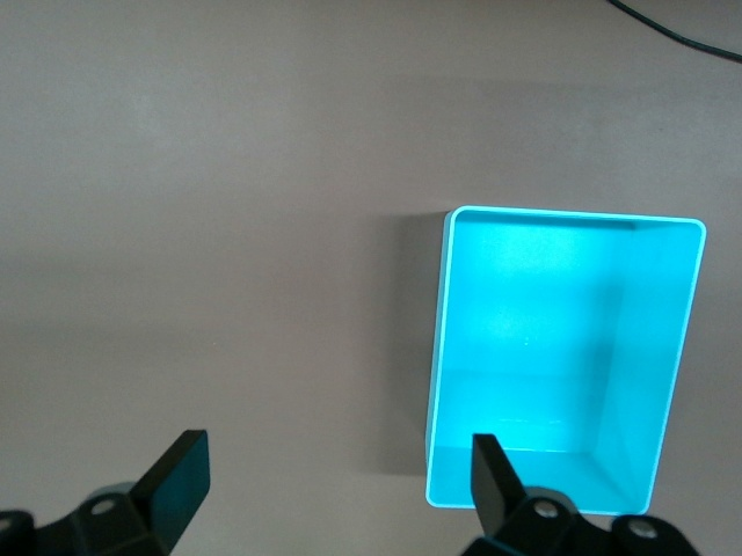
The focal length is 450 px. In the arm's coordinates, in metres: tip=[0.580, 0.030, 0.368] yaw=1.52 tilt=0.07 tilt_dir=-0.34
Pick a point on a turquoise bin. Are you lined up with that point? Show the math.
Turquoise bin: pixel (565, 306)
Spot straight below the gripper: (366, 278)
Gap right in the picture ≈ 0.225 m
Gap up in the picture ≈ -0.035 m
Picture right, in the arm's axes = (cos(yaw), sin(yaw)) = (cos(1.52), sin(1.52)) = (0.051, 0.999)
Picture up, in the arm's axes = (-sin(yaw), cos(yaw)) = (-0.999, 0.051)
Move = gap right · picture right + gap up · picture up = 0.225 · (0.051, 0.999) + (-0.035) · (-0.999, 0.051) = (0.046, 0.223) m
Target = tip + move = (0.580, 0.030) + (0.046, 0.223) = (0.626, 0.253) m
Distance to move = √(0.046² + 0.223²) = 0.228 m
Lined up (within 0.02 m)? 0.228 ≥ 0.02, so no
